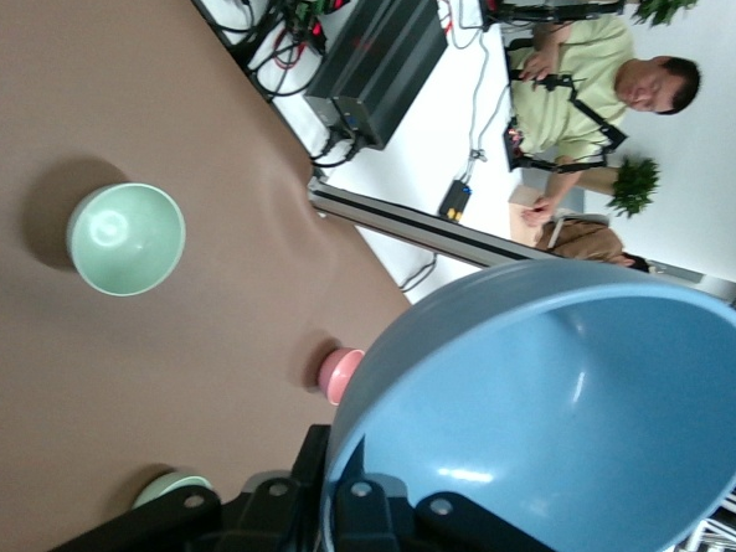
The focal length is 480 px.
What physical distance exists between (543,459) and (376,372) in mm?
103

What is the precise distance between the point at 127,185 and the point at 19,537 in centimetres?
48.7

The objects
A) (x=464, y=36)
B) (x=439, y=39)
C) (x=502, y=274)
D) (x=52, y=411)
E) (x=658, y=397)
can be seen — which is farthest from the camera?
(x=464, y=36)

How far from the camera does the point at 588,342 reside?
6.83 inches

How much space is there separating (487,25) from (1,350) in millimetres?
1212

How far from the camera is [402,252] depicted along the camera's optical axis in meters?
1.221

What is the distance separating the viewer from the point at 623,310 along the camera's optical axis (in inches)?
6.13

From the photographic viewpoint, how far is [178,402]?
76.1 centimetres

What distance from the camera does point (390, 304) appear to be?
4.138 feet

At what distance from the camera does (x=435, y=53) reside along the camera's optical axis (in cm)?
84.1

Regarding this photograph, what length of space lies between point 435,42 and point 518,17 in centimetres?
54.2

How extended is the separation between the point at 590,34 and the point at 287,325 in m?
1.365

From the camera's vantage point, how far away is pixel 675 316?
14.2 centimetres

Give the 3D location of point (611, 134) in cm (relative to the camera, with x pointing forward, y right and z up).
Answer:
(162.1, 81.5, 47.4)

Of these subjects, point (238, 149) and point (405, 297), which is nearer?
point (238, 149)

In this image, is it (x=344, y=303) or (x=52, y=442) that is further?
(x=344, y=303)

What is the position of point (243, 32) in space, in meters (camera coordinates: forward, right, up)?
(0.653, -0.168, 0.329)

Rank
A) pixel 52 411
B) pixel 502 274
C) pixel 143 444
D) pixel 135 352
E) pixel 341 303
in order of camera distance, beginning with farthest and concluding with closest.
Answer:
1. pixel 341 303
2. pixel 143 444
3. pixel 135 352
4. pixel 52 411
5. pixel 502 274

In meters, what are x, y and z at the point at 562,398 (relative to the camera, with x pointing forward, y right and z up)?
(0.182, 0.074, -0.047)

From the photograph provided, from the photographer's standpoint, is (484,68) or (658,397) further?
(484,68)

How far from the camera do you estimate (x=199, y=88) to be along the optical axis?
2.049 ft

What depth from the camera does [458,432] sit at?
7.30 inches

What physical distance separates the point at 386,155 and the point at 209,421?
63.1 centimetres
